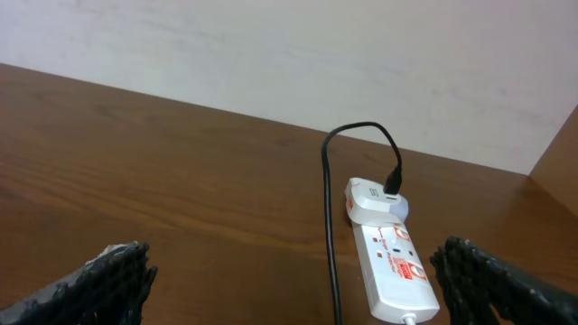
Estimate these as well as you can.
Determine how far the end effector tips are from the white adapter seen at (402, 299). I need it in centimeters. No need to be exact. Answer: 22 cm
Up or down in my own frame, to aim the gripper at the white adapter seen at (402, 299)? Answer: down
